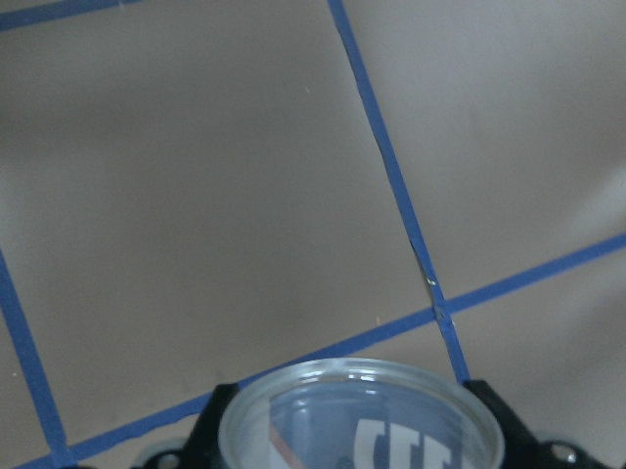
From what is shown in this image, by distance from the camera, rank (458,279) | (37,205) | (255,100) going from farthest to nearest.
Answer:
(458,279), (255,100), (37,205)

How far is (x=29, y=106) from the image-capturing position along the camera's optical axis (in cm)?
25.4

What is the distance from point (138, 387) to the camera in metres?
0.259

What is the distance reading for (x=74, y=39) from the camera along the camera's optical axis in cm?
26.2

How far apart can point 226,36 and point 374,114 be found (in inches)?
4.15

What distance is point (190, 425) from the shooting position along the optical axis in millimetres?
264

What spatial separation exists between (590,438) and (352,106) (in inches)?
11.40

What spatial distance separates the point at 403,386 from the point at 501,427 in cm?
6.2

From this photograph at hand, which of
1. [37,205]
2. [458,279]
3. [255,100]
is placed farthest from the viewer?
[458,279]

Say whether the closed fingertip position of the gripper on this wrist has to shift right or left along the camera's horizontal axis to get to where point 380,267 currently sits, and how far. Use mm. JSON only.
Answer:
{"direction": "right", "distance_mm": 31}

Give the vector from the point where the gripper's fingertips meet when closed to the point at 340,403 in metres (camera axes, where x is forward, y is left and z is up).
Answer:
(0.019, 0.002, -0.008)

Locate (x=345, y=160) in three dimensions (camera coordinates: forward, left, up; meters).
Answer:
(0.294, -0.020, 0.049)

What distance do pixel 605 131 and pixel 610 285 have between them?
0.381ft

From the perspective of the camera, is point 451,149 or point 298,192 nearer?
point 298,192

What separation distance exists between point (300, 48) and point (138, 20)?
0.099m

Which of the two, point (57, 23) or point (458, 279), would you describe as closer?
point (57, 23)

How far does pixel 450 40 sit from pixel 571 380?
25.6 cm

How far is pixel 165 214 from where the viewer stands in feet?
0.877

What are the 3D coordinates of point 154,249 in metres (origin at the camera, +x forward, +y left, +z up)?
(0.265, 0.093, -0.008)

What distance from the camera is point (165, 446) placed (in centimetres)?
25.6

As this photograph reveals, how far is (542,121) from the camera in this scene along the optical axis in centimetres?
32.9

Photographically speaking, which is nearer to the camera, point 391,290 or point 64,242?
point 64,242

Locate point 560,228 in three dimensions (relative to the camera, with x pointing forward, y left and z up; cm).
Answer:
(32.8, -17.8, 0.6)

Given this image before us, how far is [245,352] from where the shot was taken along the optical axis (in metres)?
0.273

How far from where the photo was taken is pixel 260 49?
11.25 inches

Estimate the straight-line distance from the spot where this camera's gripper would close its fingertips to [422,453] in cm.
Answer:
4.3

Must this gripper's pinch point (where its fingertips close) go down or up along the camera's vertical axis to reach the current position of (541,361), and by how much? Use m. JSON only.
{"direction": "down", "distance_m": 0.030}
